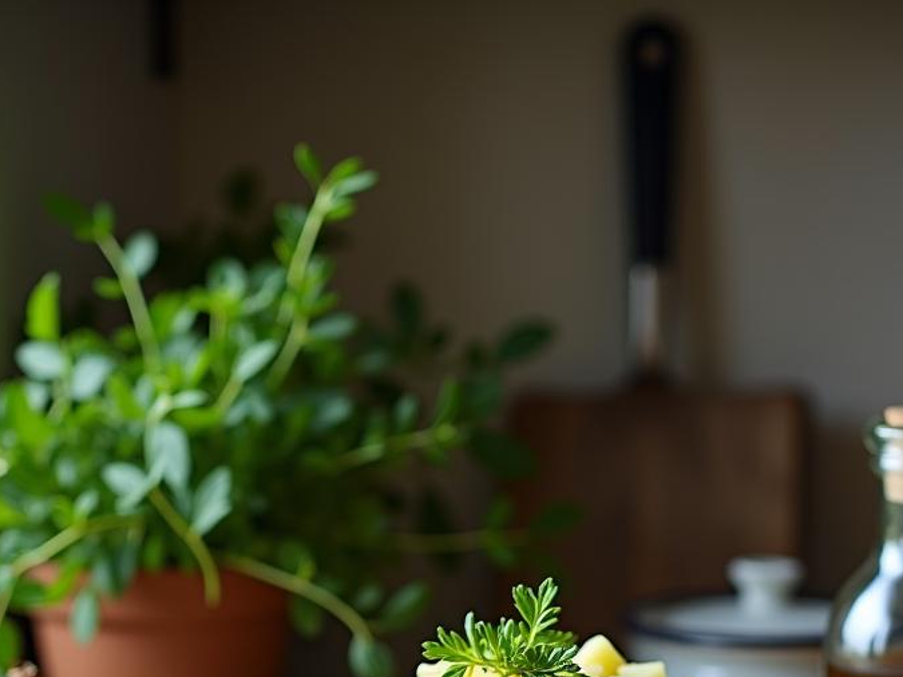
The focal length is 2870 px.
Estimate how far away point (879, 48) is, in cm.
181.2
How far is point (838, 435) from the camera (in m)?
1.86
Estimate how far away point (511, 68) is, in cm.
182.0
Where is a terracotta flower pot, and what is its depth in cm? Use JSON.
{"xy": [174, 653], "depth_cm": 148.2}
